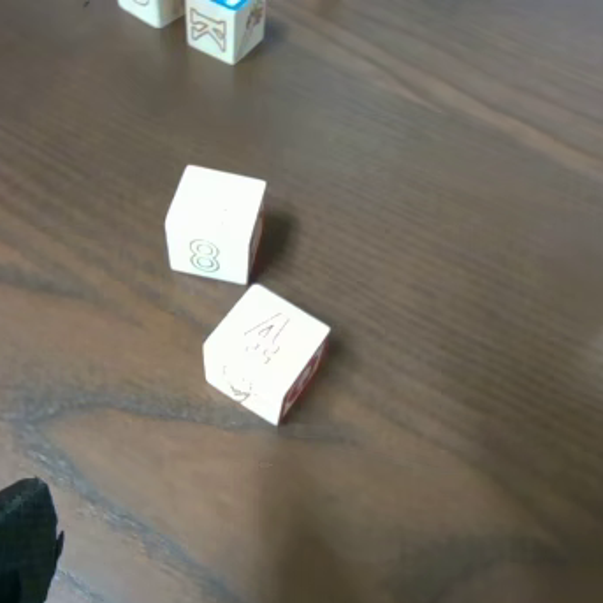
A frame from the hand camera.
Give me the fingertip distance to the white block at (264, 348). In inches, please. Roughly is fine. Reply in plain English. The distance separating the white block at (264, 348) from the fingertips is 3 in.
